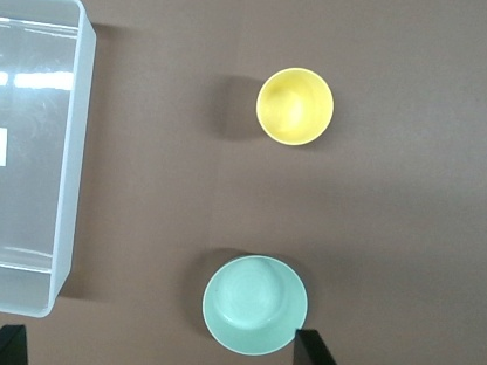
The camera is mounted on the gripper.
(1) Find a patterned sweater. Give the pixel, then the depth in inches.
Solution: No patterned sweater visible
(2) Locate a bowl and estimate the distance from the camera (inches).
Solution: x=254, y=304, 22.3 inches
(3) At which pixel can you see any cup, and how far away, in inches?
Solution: x=295, y=105, 21.0 inches
